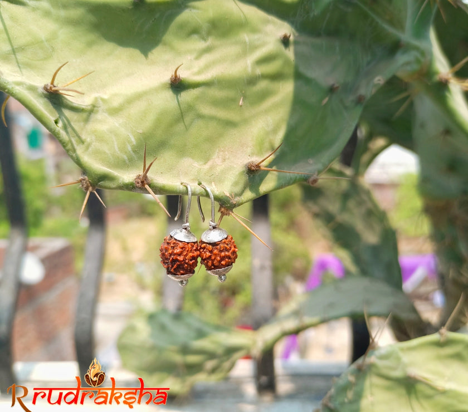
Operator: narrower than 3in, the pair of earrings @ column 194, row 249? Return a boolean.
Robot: True
